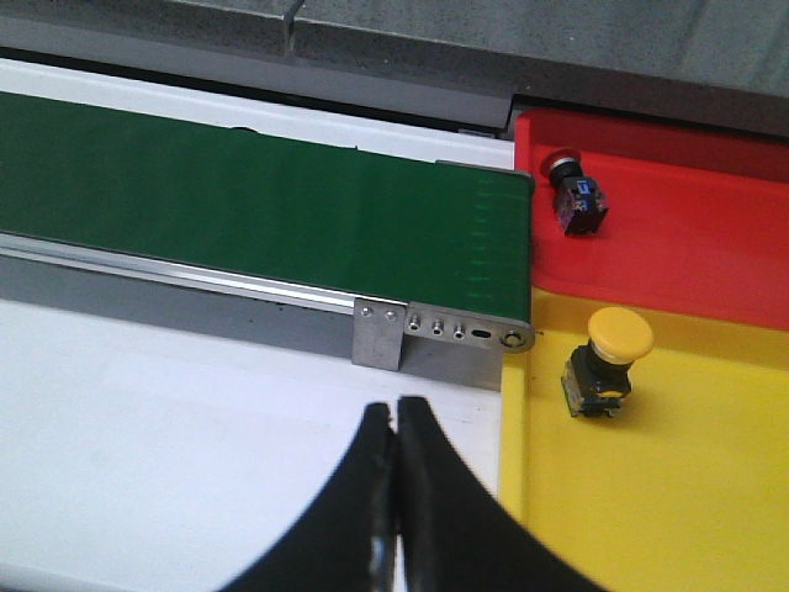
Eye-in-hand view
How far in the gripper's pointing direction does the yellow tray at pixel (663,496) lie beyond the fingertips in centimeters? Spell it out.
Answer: twenty-one centimetres
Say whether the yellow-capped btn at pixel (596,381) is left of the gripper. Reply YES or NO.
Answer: NO
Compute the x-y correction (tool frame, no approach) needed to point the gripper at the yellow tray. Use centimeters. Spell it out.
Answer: right sixteen centimetres, then down eighteen centimetres
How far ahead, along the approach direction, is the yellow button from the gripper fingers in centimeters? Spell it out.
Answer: twenty-three centimetres
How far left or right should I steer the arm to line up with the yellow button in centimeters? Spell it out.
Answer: right thirteen centimetres
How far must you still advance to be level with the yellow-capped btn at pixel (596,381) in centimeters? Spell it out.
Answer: twenty-four centimetres
